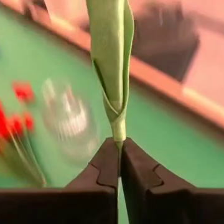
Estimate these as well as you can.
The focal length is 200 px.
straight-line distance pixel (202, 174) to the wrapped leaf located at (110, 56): 10.2 in.
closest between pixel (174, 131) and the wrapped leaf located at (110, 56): The wrapped leaf located at (110, 56).
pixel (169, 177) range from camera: 2.6 in.
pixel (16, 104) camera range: 14.0 in.
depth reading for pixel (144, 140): 12.3 in.
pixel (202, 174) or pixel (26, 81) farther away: Pixel (26, 81).
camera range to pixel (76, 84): 14.7 in.
